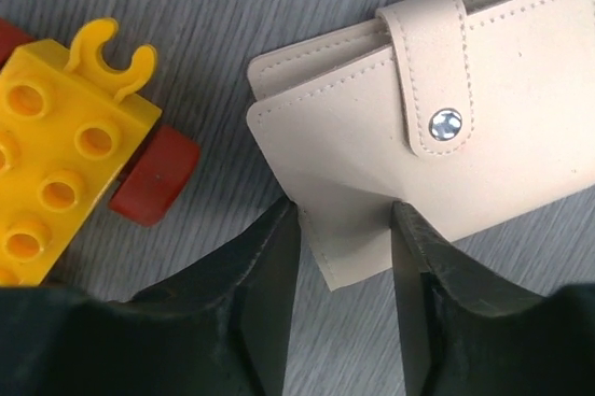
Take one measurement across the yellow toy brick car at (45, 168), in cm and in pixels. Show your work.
Physical span ≈ 5.9 cm
Edges: (45, 40), (45, 273)
Span in pixels = 273 − 40 = 233 px
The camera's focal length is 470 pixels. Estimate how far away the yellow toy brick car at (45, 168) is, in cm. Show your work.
Depth = focal length × physical span / span in pixels = 470 × 5.9 / 233 = 11.9 cm
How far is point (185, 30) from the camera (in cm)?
13.3
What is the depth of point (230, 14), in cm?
13.4
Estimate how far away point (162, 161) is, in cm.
12.0
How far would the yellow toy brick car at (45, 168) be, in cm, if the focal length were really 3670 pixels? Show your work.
Depth = focal length × physical span / span in pixels = 3670 × 5.9 / 233 = 92.9 cm
